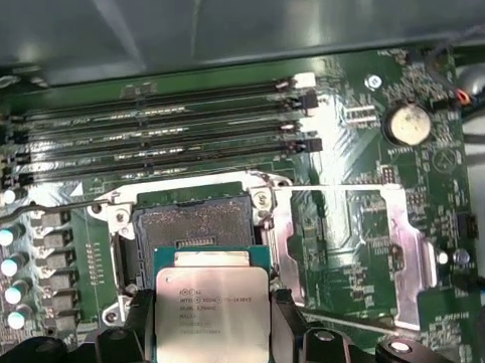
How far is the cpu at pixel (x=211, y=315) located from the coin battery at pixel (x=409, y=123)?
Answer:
~13 centimetres
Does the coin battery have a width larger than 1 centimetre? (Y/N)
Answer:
Y
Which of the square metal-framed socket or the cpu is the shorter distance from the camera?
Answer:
the cpu
